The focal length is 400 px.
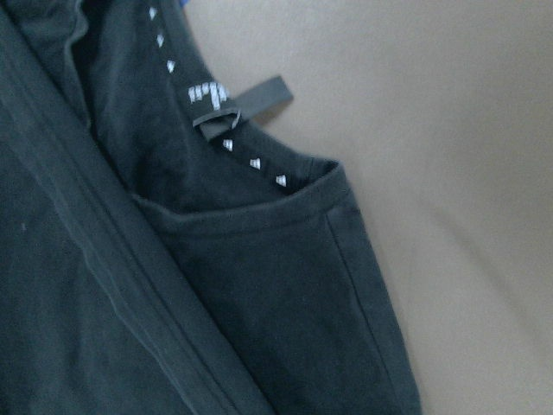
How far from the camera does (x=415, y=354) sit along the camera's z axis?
8.60 inches

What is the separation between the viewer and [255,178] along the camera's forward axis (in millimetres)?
237

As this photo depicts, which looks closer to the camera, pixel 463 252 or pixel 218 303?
pixel 463 252

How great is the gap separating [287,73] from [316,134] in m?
0.040

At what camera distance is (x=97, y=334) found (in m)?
0.253

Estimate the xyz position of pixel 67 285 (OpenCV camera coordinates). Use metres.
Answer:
(-0.137, 0.052, 0.261)

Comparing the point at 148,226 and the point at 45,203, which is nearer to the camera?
the point at 148,226

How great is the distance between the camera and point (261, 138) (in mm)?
235

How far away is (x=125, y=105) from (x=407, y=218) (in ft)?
0.606

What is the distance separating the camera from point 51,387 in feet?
0.849

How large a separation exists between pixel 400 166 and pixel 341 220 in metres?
0.044

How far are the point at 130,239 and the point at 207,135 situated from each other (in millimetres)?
76

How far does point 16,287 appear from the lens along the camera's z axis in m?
0.266

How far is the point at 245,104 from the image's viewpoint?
237mm

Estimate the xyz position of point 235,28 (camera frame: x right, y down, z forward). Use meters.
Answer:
(-0.025, -0.106, 0.240)

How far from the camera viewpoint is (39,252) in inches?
10.42

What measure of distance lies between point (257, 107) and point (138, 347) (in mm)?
163

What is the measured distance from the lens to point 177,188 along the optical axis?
9.57 inches

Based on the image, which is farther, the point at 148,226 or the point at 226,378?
the point at 148,226

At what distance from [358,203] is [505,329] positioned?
0.101 m

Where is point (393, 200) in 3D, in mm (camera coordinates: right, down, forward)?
(64, -3, 222)
